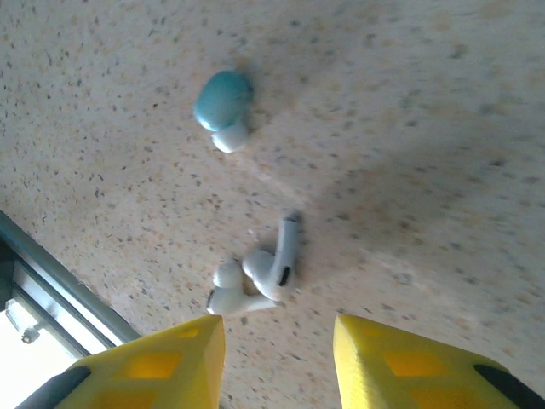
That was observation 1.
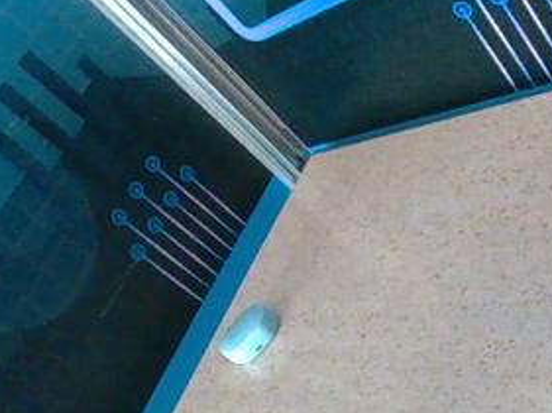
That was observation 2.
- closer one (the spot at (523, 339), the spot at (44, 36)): spot at (523, 339)
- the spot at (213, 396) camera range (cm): 72.2
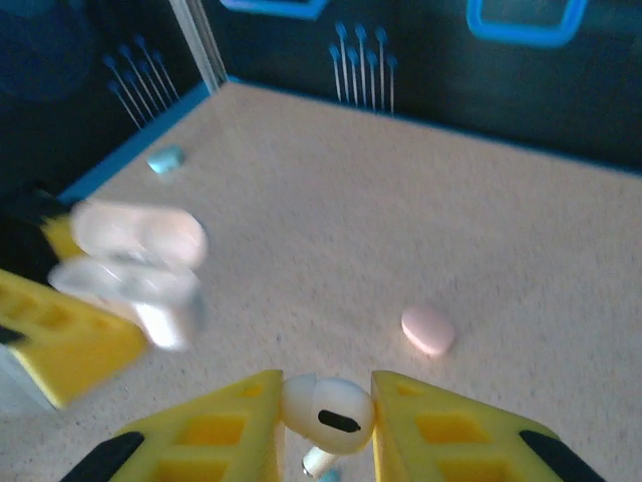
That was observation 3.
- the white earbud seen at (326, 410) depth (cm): 7.9
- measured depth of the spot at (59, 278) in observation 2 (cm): 78.7
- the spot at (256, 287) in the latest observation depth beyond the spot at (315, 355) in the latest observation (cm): 6.9
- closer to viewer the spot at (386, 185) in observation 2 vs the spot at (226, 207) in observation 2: spot at (386, 185) in observation 2
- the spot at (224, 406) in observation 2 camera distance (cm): 69.6
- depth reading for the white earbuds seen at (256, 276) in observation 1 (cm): 12.7
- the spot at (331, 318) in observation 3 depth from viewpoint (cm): 46.0
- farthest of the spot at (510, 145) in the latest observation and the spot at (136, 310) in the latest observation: spot at (510, 145) in the latest observation
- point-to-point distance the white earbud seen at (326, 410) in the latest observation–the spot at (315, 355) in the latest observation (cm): 36.7
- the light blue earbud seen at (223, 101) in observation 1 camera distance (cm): 11.1
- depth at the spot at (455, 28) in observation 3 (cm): 53.9
